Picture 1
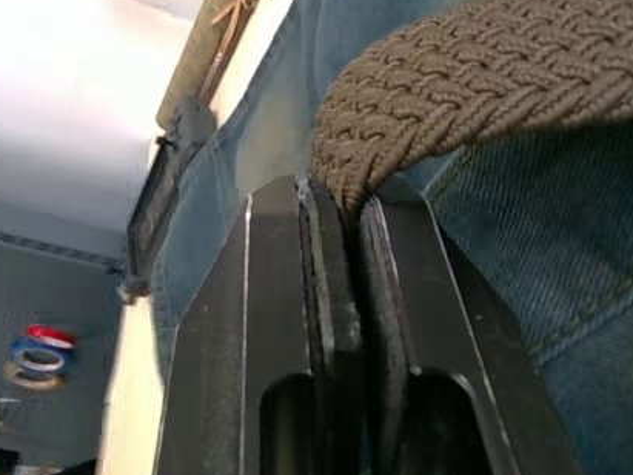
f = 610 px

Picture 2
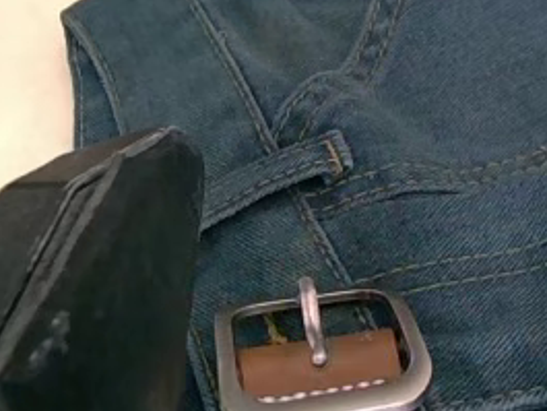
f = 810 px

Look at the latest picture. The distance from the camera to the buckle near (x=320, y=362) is 15.1 cm.
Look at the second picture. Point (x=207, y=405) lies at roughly 17.8 cm from the camera.
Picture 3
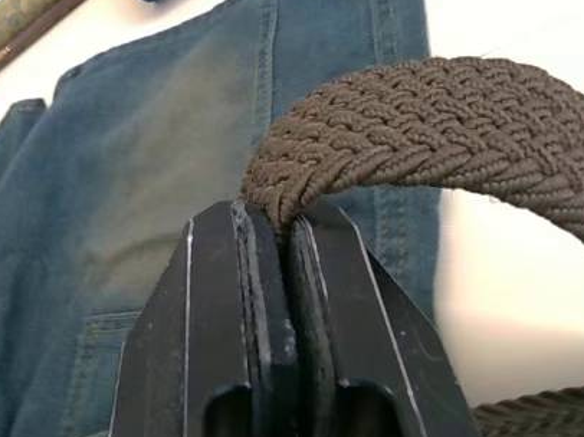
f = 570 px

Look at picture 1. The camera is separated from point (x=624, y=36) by 6.7 cm.
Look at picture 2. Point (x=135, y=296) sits 7.9 cm from the camera.
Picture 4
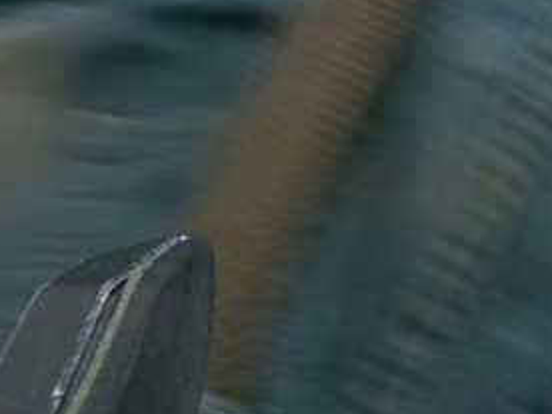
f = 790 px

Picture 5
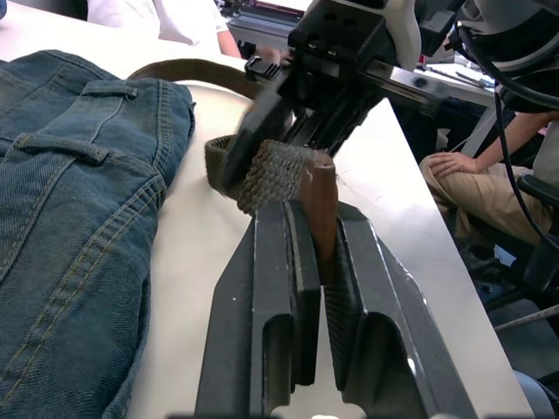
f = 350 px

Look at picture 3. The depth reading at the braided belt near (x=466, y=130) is 7.9 cm.
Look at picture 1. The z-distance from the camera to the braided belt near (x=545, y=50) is 7.0 cm.
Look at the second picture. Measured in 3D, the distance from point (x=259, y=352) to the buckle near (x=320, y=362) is 1.2 cm.
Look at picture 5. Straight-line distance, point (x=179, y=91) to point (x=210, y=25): 60.7 cm.
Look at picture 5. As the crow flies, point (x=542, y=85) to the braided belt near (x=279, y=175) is 22.8 cm.
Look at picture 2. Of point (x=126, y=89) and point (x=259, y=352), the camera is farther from point (x=126, y=89).
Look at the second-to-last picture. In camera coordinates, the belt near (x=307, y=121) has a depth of 24.0 cm.
